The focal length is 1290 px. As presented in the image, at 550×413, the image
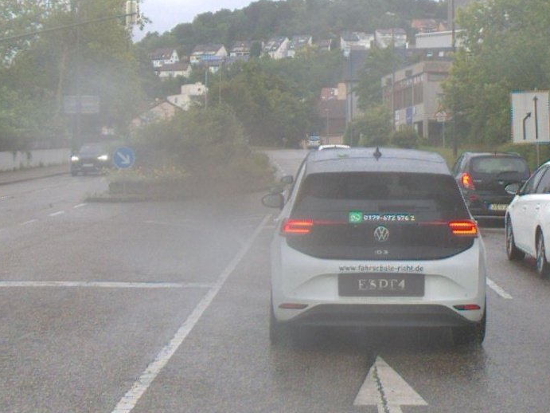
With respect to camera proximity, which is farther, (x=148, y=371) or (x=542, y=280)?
(x=542, y=280)

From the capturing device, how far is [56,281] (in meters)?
15.7

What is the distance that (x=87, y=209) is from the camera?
104ft

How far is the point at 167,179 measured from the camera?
1437 inches

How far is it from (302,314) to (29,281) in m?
6.50

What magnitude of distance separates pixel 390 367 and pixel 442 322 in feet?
1.97

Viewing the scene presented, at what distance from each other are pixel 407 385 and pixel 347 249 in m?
1.33

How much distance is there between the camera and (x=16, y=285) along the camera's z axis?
15.0m

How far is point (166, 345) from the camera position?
10.3 m

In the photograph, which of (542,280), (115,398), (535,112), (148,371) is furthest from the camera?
(535,112)

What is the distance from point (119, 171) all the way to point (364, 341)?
90.5 ft

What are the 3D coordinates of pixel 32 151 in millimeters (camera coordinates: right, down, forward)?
(-12699, -2759, 68503)

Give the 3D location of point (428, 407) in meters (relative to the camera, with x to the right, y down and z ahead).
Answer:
(0.93, 1.16, 7.79)

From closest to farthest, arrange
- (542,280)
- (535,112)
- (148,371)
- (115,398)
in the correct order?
(115,398), (148,371), (542,280), (535,112)

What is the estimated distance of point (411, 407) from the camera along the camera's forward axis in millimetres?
7896

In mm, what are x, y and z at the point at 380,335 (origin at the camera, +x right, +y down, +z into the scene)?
(813, 933, 9836)

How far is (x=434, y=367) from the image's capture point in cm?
956

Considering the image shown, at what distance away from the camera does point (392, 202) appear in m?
9.84

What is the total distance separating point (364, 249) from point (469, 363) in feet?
3.73

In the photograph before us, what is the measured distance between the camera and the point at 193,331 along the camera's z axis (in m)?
11.3

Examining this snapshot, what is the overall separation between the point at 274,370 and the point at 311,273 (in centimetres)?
76

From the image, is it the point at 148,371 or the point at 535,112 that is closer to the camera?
the point at 148,371
